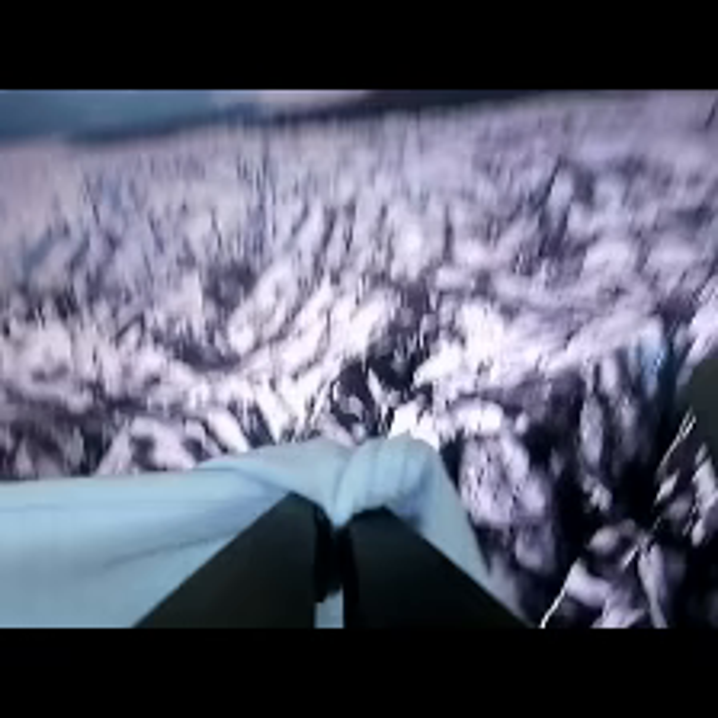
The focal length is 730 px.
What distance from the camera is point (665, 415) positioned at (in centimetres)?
57.4

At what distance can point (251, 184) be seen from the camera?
74.7 cm

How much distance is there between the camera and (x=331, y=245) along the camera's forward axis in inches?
27.49

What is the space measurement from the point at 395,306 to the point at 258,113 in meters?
0.283

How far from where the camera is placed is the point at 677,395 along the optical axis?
57.7 centimetres

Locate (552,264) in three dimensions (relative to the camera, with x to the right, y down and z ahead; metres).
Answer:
(0.206, -0.116, 0.643)

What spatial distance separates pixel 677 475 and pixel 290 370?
32.2 centimetres

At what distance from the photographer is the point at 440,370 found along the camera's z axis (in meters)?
0.627

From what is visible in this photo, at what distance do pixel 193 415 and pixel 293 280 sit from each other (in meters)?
0.156

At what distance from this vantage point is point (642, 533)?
0.548 meters

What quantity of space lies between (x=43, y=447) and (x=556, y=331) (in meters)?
0.467

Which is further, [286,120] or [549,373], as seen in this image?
[286,120]

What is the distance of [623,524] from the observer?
0.553 metres

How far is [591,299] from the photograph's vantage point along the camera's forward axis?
0.623 metres

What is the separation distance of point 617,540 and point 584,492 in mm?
41

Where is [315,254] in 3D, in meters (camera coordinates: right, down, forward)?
(0.000, -0.135, 0.697)

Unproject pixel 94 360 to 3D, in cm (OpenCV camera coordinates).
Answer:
(-21.0, -3.5, 70.2)

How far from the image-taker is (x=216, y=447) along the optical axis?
0.645 m

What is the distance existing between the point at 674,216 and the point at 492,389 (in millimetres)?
222
